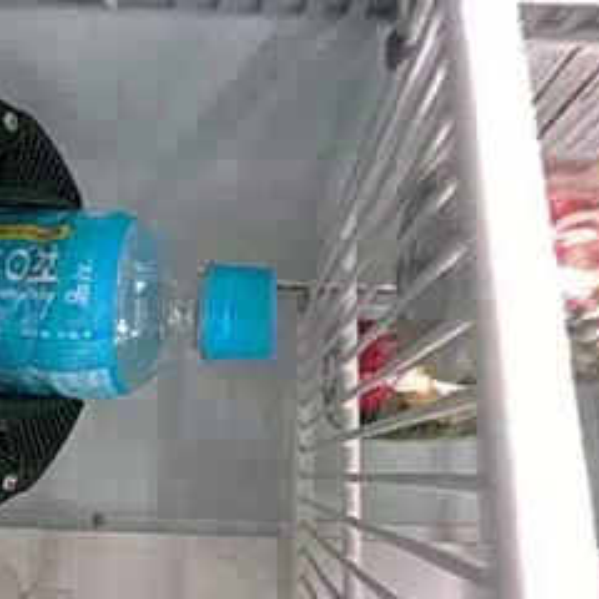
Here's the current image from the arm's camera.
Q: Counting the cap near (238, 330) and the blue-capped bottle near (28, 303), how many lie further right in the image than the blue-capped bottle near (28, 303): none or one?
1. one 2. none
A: 1
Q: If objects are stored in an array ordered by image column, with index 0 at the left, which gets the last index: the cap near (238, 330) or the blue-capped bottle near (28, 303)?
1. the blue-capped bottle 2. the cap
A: 2
